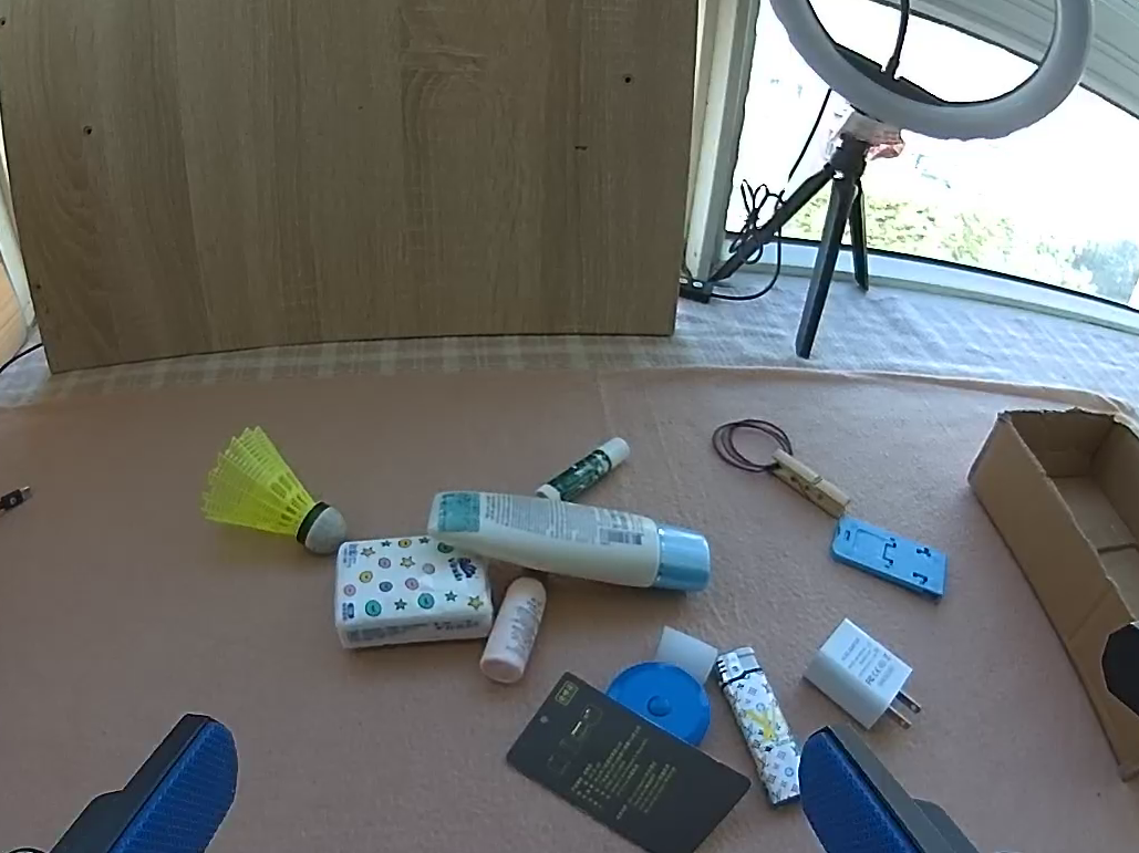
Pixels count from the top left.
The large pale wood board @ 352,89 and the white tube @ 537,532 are 13 in apart.
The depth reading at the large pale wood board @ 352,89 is 16 in.
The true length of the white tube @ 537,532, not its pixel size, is 6 in.
